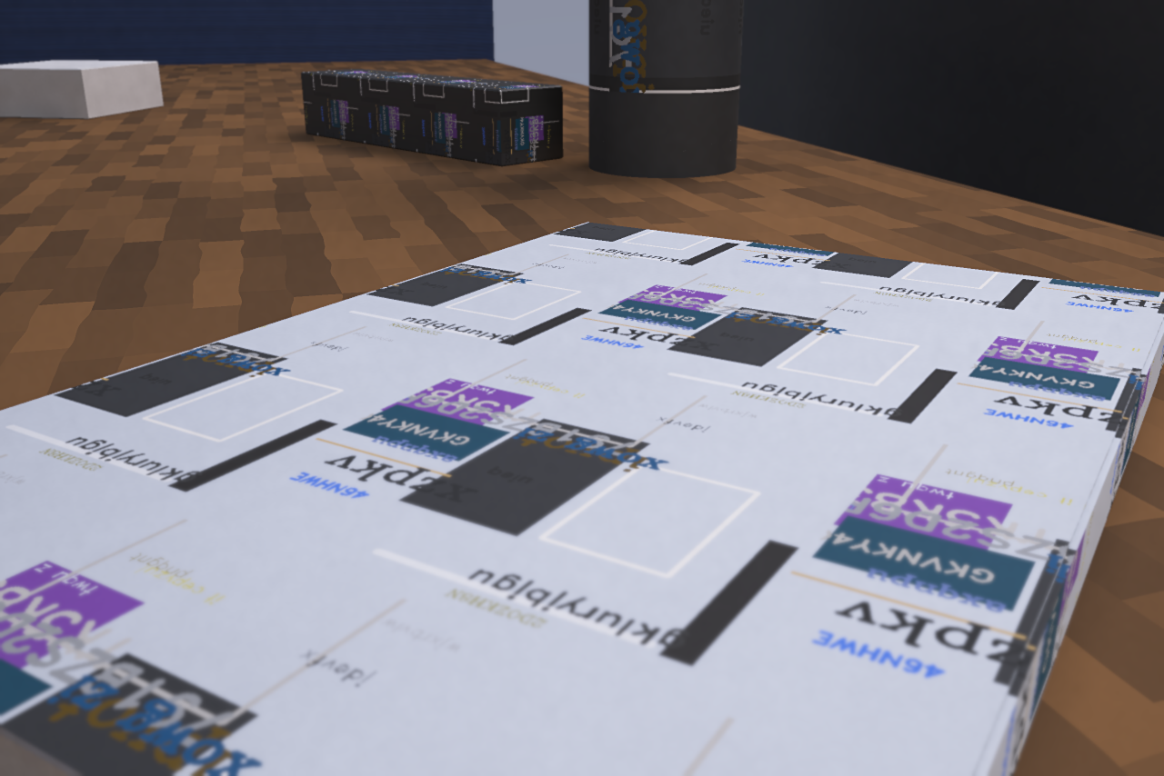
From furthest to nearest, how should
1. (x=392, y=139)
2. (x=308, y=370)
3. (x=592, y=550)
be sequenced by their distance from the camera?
(x=392, y=139) → (x=308, y=370) → (x=592, y=550)

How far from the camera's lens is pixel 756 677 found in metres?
0.114

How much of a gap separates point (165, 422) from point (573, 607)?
9.1 cm

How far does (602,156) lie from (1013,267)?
23.9cm

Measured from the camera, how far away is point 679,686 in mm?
112

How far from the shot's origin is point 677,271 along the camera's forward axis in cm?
28.1

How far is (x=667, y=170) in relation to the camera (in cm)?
52.1

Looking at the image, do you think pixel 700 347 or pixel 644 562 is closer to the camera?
pixel 644 562

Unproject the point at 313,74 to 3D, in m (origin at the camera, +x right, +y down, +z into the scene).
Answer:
(-0.167, -0.195, 0.668)

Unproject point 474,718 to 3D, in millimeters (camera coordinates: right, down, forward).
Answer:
(-11, 33, 107)

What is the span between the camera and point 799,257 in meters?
0.295

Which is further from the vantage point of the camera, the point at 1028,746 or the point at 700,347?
the point at 700,347

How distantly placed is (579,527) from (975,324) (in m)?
0.128

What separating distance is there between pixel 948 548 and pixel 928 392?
0.197ft

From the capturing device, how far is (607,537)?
143 mm

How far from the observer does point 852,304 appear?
0.820 feet

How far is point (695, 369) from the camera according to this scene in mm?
207
